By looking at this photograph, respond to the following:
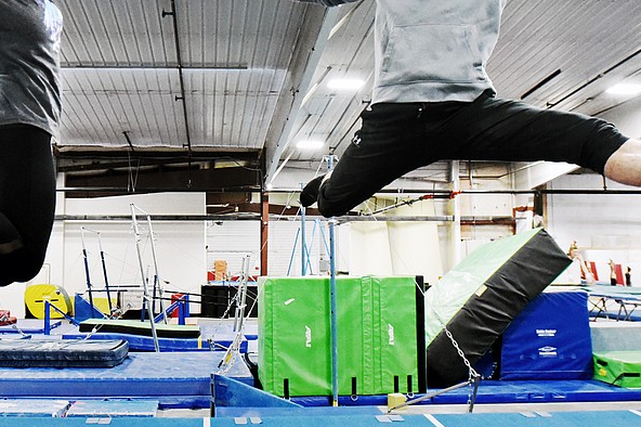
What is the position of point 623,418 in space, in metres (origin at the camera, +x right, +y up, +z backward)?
(1.79, -1.22, -4.34)

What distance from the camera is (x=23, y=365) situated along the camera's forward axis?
5516 mm

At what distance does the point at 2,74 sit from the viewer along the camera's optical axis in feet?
5.53

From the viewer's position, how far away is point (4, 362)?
552 centimetres

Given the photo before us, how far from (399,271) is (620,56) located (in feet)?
27.5

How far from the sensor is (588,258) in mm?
17413

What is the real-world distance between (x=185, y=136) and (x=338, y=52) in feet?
20.6

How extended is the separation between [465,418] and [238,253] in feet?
40.3

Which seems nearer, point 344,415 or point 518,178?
point 344,415

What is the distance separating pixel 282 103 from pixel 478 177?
9106 millimetres

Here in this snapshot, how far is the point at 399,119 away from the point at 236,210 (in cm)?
1439

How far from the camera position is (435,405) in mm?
5292

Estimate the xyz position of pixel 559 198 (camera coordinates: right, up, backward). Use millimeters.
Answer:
(6052, 421, -18046)

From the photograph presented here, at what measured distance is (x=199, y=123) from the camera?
39.6 ft

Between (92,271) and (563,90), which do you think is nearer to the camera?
(563,90)

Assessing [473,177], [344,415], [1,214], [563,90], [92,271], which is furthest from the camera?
[473,177]

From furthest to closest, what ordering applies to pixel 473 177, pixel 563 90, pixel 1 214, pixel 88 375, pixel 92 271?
pixel 473 177 → pixel 92 271 → pixel 563 90 → pixel 88 375 → pixel 1 214

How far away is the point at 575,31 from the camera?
8.50m

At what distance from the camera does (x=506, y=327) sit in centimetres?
581

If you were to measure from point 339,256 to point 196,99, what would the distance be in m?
7.13

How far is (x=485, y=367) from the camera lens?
6.14 m

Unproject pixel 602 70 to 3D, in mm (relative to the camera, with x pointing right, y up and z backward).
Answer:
(3885, 2015, -9760)

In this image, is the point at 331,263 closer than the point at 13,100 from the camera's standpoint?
No
